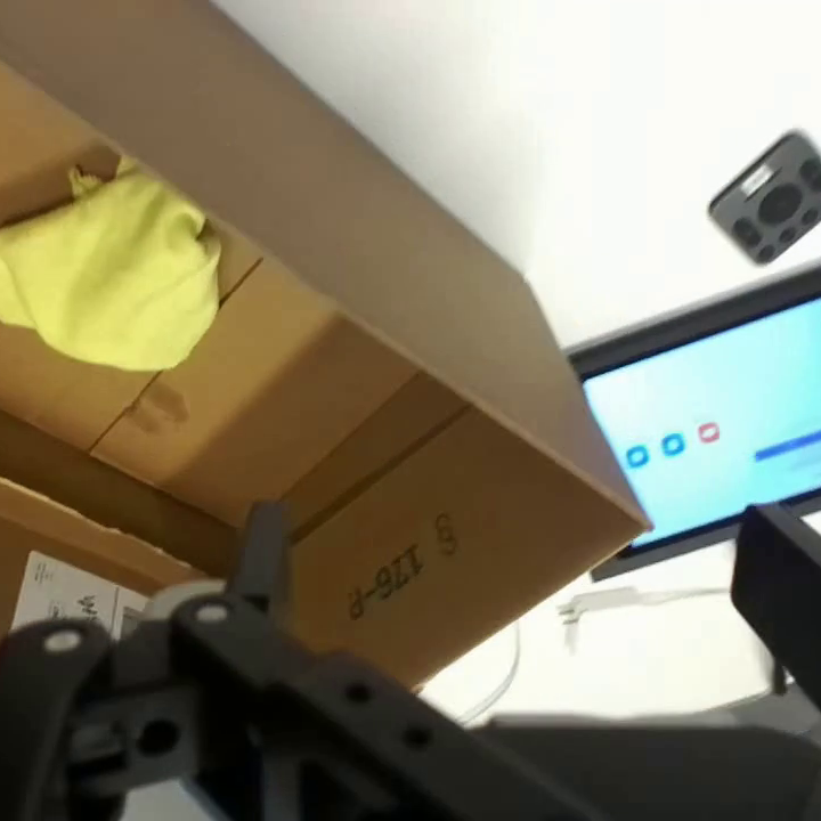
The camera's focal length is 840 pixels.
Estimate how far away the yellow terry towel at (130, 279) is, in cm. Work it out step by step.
True size ≈ 13.6 cm
Edges: (29, 218), (208, 326)
Apparent size = √((208 - 29)² + (326 - 218)²) = 209 px
Distance from the camera = focal length · true size / apparent size = 840 · 13.6 / 209 = 54.7 cm
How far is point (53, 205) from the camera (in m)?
0.580
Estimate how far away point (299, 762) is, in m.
0.093
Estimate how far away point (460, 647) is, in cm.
52.4
